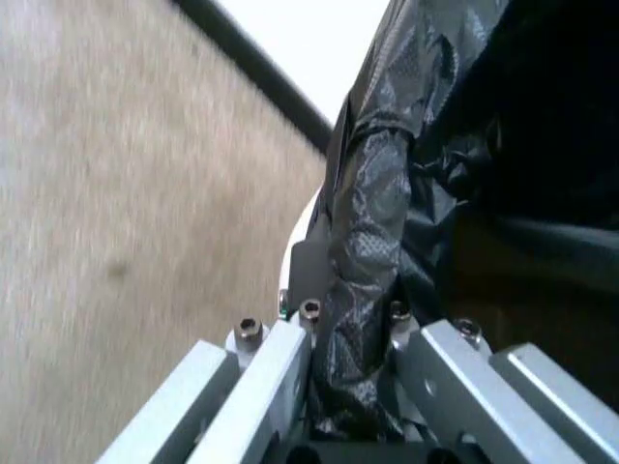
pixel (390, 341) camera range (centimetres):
9.2
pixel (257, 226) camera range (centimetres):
46.0
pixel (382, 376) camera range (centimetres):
9.0
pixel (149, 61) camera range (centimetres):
42.0
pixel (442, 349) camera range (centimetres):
7.7
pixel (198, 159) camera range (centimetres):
42.8
